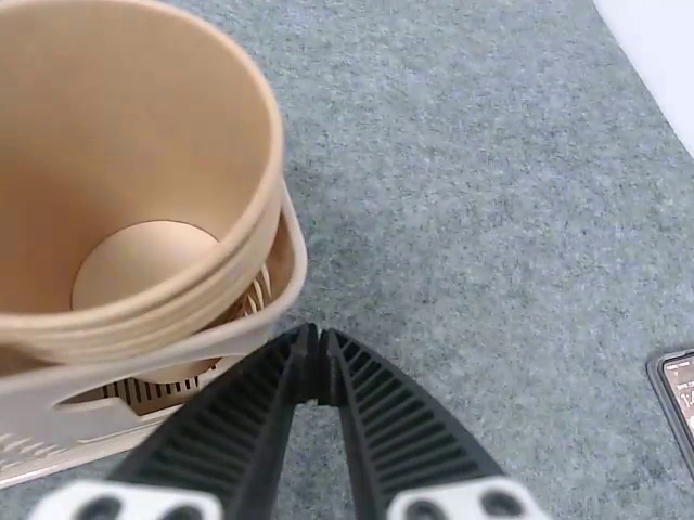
Which has more distance from the camera: point (611, 85) or point (574, 189)?
(A) point (574, 189)
(B) point (611, 85)
Answer: (B)
Which is further into the scene, point (477, 472) or point (671, 365)?
(A) point (477, 472)
(B) point (671, 365)
Answer: (B)
Camera-to-point (451, 336) range?
(A) 297mm
(B) 448mm
(C) 1018mm
(D) 675mm
Answer: (A)
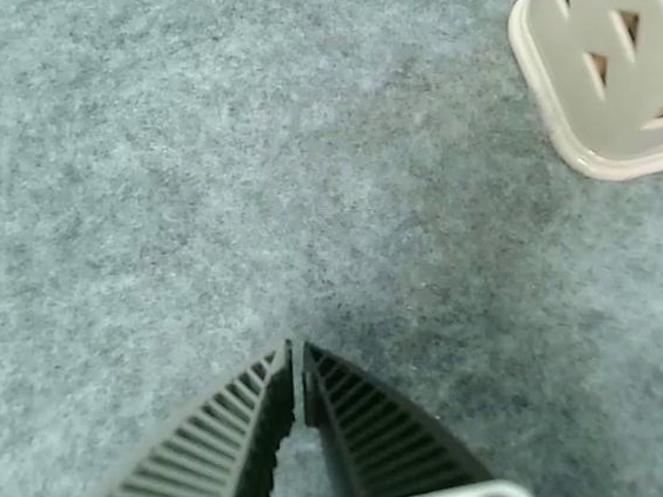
Camera-to-point (371, 306) range?
(A) 303mm
(B) 170mm
Answer: (B)
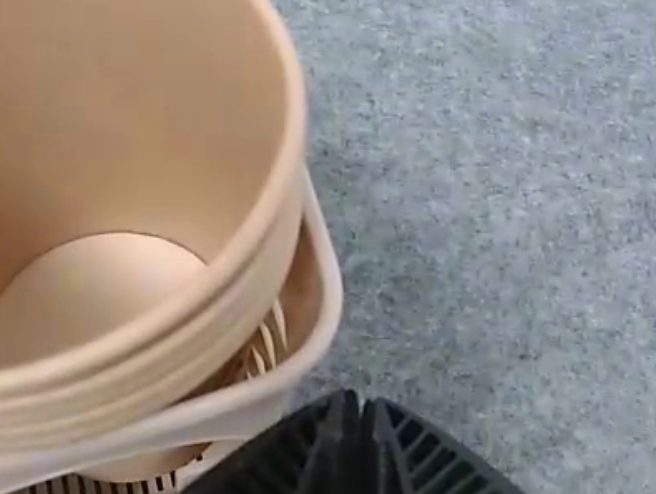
Camera-to-point (582, 403) range?
(A) 92mm
(B) 163mm
(C) 289mm
Answer: (C)
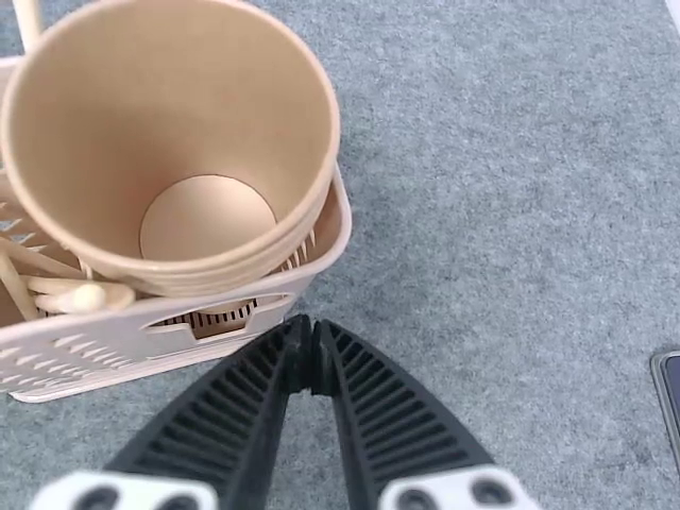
Camera-to-point (558, 311) range?
(A) 164mm
(B) 658mm
(C) 328mm
Answer: (C)
